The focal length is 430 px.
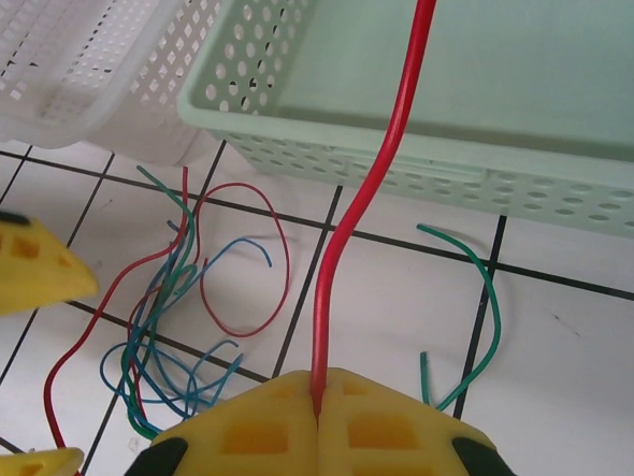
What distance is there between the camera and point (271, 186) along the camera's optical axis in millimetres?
292

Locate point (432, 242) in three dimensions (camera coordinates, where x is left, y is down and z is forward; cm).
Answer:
(-6.7, 0.2, 24.8)

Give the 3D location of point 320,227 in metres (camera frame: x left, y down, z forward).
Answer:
(-0.002, -0.007, 0.271)

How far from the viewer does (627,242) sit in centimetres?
22.0

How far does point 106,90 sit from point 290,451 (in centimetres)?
21.2

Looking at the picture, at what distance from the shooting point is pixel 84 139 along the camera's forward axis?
0.213 m

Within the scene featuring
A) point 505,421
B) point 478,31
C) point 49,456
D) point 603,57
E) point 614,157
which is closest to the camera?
point 49,456

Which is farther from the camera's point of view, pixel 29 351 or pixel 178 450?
pixel 29 351

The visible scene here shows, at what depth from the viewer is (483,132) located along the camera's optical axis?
26.1cm

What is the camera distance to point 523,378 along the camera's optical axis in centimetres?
21.2

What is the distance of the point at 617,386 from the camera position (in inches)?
7.92

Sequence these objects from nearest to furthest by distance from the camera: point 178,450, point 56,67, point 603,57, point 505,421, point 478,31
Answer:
point 178,450 → point 505,421 → point 603,57 → point 478,31 → point 56,67

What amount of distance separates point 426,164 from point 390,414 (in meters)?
0.135

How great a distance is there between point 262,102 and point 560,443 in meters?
0.260

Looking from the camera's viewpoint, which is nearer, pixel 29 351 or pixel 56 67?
pixel 29 351

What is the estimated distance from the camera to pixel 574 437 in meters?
0.199

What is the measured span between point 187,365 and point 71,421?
0.090 meters

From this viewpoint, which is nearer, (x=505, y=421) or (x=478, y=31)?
(x=505, y=421)

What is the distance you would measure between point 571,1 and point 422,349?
9.53 inches

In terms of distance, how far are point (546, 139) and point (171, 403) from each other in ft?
0.900

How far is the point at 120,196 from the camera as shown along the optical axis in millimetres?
327

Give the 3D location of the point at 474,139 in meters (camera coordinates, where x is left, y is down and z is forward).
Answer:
(-0.096, -0.061, 0.261)

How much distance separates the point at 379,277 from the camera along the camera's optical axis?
25.0cm
